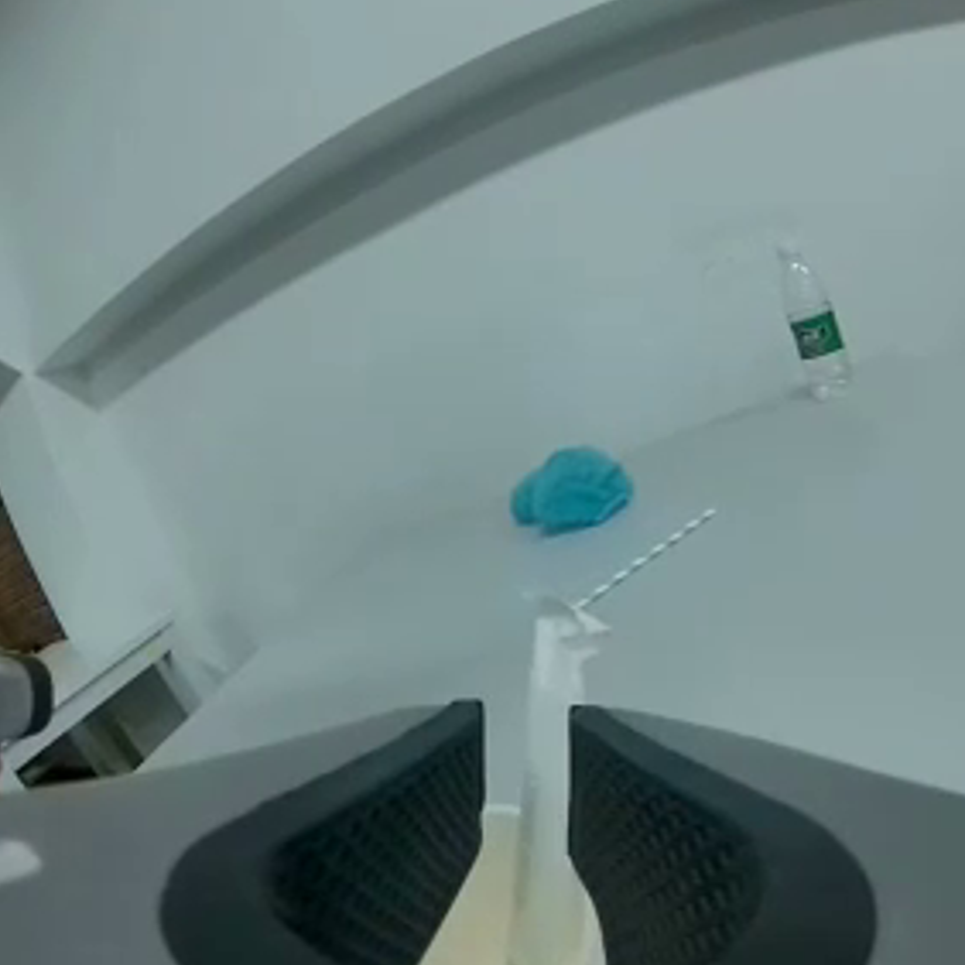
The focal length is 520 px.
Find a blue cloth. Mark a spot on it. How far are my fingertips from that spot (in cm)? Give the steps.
Where the fingertips would meet: at (499, 704), depth ≈ 10.7 cm
Blue cloth: at (580, 487), depth ≈ 61.7 cm
Ahead = object depth - fingertip depth = 61.7 - 10.7 = 51.0 cm
Right of the fingertips ≈ 6.5 cm
Down from the fingertips ≈ -2.1 cm
Straight-line distance = √(ahead² + right² + down²) = √(51.0² + 6.5² + (-2.1)²) = 51.5 cm
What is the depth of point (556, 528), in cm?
62.7
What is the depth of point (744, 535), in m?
0.423
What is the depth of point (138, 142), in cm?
87.1
